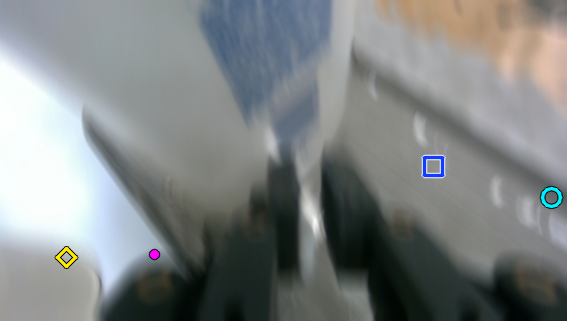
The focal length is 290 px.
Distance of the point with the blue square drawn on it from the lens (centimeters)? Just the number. 16.0
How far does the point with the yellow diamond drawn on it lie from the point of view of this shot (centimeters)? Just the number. 14.4
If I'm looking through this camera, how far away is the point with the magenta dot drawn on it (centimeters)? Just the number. 15.7
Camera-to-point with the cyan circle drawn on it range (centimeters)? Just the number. 14.6
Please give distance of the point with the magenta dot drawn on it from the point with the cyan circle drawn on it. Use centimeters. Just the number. 20.9
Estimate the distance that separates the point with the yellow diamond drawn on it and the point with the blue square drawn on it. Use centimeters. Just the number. 19.8
